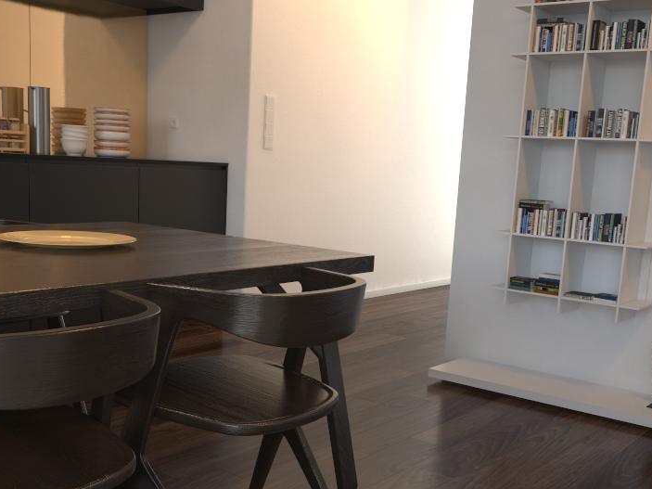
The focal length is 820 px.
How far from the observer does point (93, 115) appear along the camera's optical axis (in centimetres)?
482

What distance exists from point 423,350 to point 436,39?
280cm

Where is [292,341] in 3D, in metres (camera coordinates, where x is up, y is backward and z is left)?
(-0.20, -1.64, 0.07)

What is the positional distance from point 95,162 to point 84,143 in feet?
1.71

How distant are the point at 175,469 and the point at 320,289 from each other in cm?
82

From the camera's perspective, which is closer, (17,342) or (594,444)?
(17,342)

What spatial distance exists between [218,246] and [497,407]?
4.88 ft

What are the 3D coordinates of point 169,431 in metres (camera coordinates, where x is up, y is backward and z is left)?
(-0.63, -2.74, 0.53)

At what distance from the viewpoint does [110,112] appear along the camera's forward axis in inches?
181

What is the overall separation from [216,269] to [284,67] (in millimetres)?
3158

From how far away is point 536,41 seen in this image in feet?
11.1

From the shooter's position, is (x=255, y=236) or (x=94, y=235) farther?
(x=255, y=236)

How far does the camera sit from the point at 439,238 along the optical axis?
6.47 metres

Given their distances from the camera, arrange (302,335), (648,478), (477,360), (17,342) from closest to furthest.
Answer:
1. (17,342)
2. (302,335)
3. (648,478)
4. (477,360)

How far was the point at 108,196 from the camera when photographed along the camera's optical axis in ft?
13.5

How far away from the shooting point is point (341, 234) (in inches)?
214

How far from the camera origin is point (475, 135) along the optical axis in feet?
12.4

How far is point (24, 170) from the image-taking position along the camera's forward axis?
373cm

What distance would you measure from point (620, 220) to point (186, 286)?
2.13m

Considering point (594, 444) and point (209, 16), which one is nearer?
point (594, 444)

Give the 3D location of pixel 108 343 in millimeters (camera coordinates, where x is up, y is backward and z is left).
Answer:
(-153, -1254, 334)

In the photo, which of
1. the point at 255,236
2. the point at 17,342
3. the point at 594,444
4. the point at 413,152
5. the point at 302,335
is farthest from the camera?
the point at 413,152

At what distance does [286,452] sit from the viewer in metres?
2.61
